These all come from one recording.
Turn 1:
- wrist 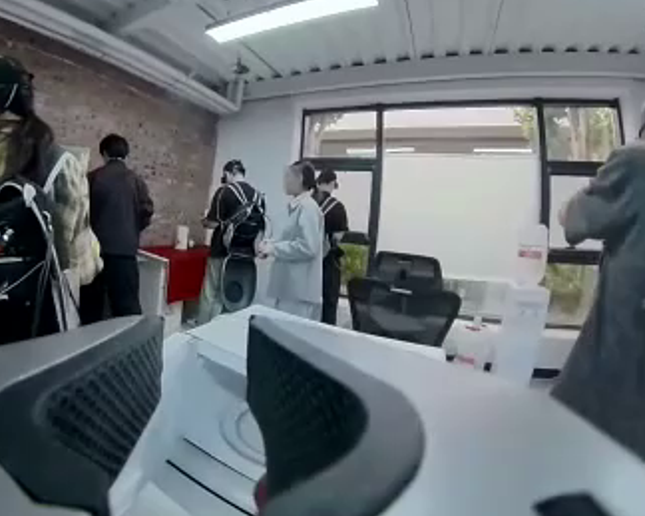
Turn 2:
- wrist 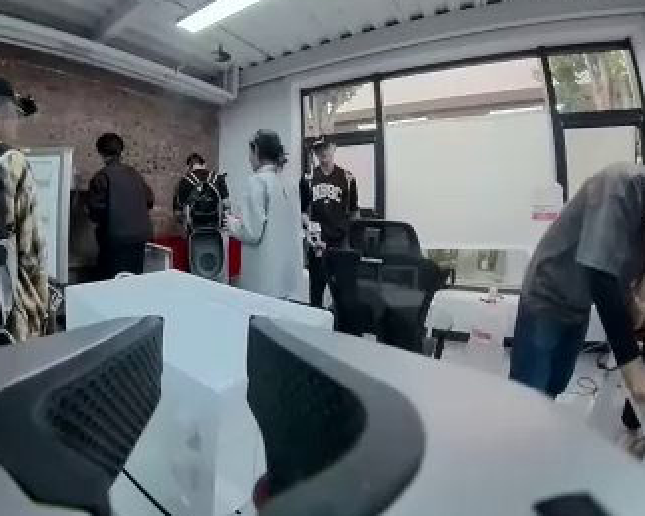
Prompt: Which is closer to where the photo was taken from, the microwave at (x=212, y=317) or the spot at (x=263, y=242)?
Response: microwave at (x=212, y=317)

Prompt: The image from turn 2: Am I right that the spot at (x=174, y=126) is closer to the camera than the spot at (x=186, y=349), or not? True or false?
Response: False

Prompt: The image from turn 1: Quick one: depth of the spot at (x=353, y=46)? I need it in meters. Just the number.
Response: 2.57

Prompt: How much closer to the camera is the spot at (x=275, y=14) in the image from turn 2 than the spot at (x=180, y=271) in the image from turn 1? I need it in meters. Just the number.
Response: 0.64

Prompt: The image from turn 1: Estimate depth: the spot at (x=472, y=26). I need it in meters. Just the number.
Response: 2.15

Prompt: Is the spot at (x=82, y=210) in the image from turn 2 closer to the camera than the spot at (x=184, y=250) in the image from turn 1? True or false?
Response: True

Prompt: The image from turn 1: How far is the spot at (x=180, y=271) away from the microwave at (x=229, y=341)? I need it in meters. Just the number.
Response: 2.56

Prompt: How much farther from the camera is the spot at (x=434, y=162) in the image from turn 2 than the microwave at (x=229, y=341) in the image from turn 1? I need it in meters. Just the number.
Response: 2.55

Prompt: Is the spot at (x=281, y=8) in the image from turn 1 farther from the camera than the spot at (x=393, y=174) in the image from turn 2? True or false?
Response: False

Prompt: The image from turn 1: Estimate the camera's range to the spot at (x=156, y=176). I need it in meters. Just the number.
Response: 2.88

